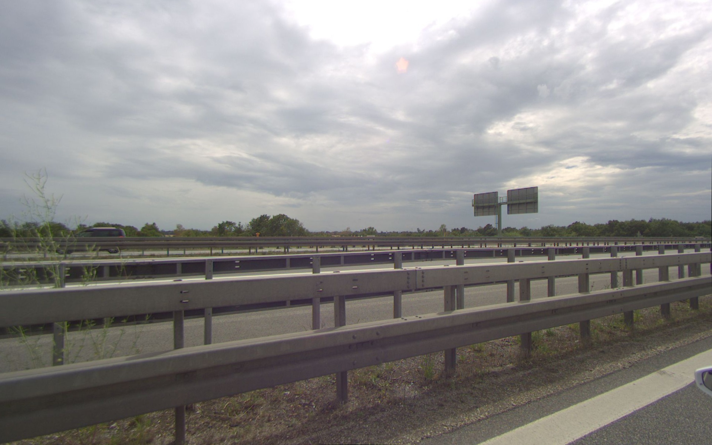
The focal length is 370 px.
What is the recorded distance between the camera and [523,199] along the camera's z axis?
206 ft

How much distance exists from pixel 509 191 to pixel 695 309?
6287cm

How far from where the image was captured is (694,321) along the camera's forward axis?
6254 millimetres

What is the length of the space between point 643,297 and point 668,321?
126cm

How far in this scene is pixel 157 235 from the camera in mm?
17815

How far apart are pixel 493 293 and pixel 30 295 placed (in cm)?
991

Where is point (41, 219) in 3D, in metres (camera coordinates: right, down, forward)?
(-2.41, -0.04, 2.78)

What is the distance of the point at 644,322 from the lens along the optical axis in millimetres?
5998

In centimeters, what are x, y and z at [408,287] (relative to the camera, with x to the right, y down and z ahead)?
(47, 56, 344)

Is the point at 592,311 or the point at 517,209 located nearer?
the point at 592,311

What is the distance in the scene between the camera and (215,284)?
9.15 metres

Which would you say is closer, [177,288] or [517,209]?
[177,288]

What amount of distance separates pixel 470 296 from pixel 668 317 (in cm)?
344

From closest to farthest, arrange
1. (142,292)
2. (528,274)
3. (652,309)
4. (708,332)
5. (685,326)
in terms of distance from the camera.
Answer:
(528,274) → (708,332) → (685,326) → (652,309) → (142,292)

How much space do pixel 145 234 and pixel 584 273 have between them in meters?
18.3

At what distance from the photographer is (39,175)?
314 centimetres

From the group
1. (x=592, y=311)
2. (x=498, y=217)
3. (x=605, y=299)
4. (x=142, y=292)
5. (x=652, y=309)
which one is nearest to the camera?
(x=592, y=311)

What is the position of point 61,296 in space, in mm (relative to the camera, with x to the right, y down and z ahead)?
(-6093, 1402, 7474)

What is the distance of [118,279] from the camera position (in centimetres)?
333

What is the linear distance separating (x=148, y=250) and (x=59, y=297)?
47.5 feet

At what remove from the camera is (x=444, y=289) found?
3906 millimetres

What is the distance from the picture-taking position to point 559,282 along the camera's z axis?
1047cm
